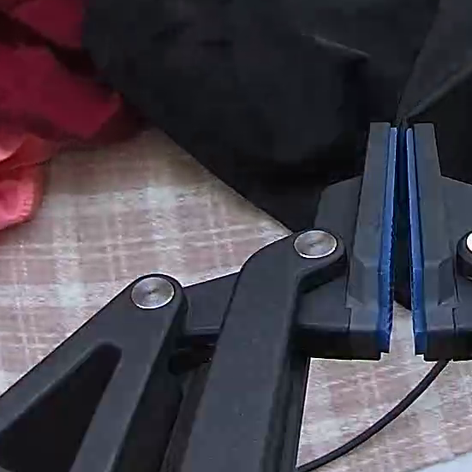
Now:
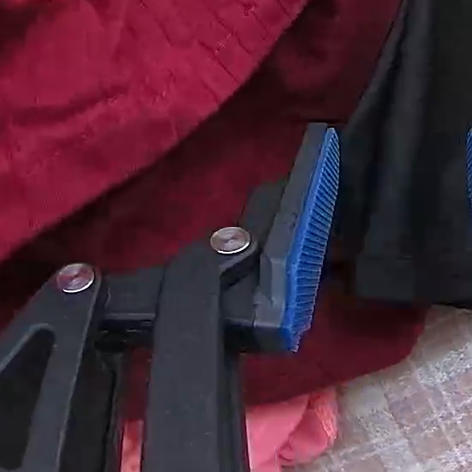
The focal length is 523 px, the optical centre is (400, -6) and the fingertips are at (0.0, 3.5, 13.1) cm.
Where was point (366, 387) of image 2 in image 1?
[61, 194]
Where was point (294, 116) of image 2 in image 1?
out of view
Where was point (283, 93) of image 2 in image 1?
out of view
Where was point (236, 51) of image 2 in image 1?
out of view
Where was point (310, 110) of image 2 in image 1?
out of view
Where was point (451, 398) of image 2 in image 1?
[122, 232]
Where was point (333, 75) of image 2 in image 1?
out of view
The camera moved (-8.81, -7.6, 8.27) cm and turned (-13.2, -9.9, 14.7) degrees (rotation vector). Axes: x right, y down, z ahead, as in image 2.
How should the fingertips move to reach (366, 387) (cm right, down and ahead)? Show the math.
Same point in image 1: (61, 194)
Lens distortion: too large to triangulate
Depth: about 17.5 cm
Right of the camera: about -1.5 cm
Down from the camera: about 16.7 cm
From the fingertips = (right, down, depth) - fingertips = (-1.5, 16.7, 17.5) - (0.0, 3.5, 13.1) = (-1.5, 13.2, 4.4) cm
Between the fingers? no
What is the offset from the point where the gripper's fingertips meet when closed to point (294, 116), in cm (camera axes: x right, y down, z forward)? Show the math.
Same point in image 1: out of view, so can't triangulate
Depth: about 16.5 cm
Right of the camera: about -3.5 cm
Down from the camera: about 4.0 cm
From the fingertips = (right, down, depth) - fingertips = (-3.5, 4.0, 16.5) - (0.0, 3.5, 13.1) = (-3.5, 0.5, 3.4) cm
Between the fingers? no
